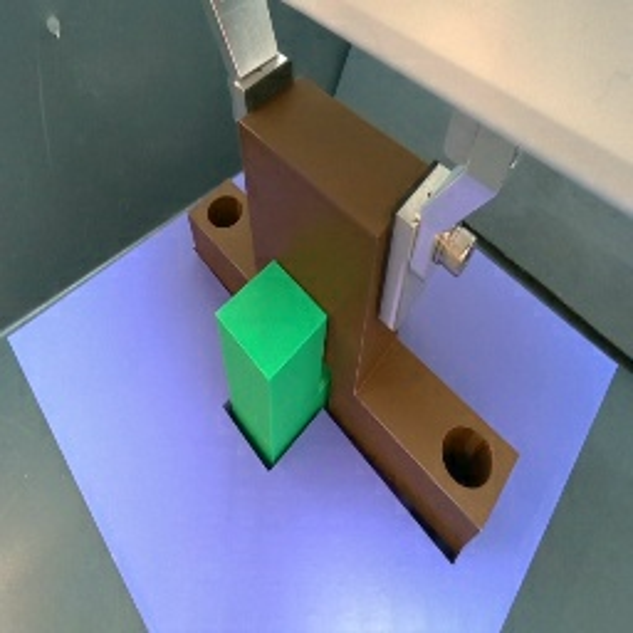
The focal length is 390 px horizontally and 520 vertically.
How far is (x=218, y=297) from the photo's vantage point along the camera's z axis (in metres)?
0.21

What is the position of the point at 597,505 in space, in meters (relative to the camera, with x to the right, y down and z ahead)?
(0.172, 0.085, 0.228)

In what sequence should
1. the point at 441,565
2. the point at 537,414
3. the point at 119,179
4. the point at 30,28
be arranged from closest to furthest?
1. the point at 441,565
2. the point at 537,414
3. the point at 30,28
4. the point at 119,179

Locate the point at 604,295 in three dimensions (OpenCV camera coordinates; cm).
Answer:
(21.4, -1.1, 27.7)

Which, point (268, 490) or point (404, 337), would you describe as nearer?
point (268, 490)

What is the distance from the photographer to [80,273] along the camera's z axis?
0.918ft

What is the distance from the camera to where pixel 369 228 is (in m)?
0.11

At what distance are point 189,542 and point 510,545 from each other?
0.13 m

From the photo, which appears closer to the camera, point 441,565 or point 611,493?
point 441,565

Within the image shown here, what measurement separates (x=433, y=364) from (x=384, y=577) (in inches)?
3.32

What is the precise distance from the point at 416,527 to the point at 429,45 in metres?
0.14

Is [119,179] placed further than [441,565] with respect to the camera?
Yes

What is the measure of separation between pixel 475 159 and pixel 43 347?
0.20m

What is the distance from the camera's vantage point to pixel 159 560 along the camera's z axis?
0.15m

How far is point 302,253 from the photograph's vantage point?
0.458 feet

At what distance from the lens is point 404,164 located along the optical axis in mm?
121

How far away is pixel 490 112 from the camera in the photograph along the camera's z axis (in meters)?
0.07

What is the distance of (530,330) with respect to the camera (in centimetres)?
21.6

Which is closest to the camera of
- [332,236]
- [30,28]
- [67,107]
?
[332,236]

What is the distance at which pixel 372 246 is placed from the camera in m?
0.11

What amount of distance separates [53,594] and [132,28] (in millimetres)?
255

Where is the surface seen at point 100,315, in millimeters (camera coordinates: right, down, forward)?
(-111, 0, 203)

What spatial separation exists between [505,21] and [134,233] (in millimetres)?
292
